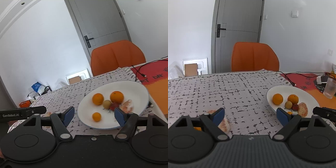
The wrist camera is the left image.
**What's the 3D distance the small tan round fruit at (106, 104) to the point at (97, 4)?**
~185.1 centimetres

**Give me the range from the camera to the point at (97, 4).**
~131.6 centimetres

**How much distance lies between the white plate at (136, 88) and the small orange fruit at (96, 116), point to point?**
~14.8 centimetres

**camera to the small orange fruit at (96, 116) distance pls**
~23.9 centimetres

